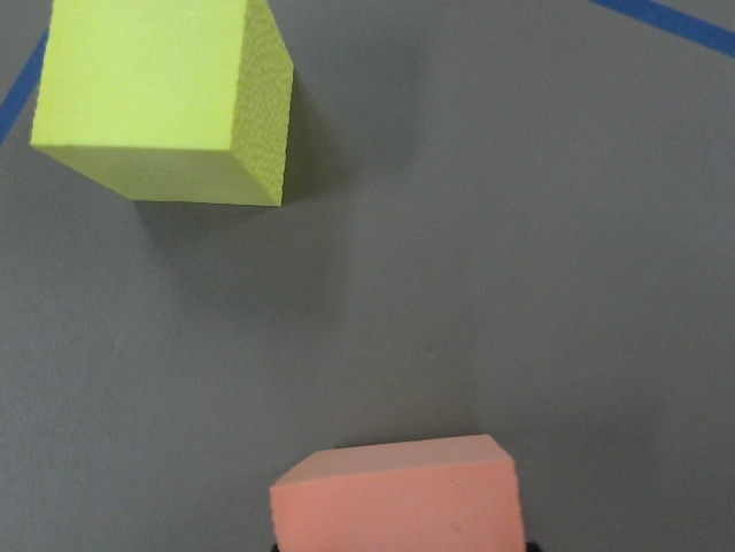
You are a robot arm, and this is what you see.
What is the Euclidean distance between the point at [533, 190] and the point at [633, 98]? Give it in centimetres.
around 5.3 centimetres
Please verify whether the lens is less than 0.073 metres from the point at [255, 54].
no
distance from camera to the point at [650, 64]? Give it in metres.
around 0.207 metres
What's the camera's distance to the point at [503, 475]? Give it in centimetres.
around 13.2 centimetres
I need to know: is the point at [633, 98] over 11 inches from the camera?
no
